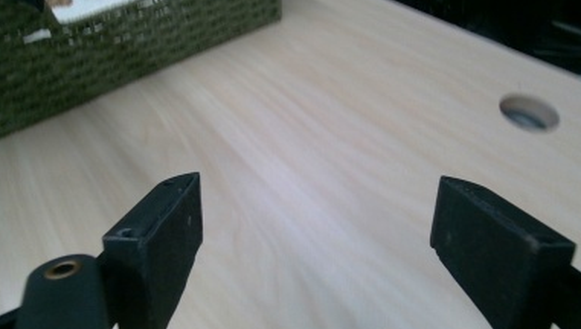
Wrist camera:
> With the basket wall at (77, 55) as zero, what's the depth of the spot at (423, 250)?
-2.9 in
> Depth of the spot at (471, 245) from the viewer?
3.2 in
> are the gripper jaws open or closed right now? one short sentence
The gripper jaws are open.
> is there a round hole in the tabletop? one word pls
Yes
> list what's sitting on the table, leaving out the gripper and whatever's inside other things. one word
Basket
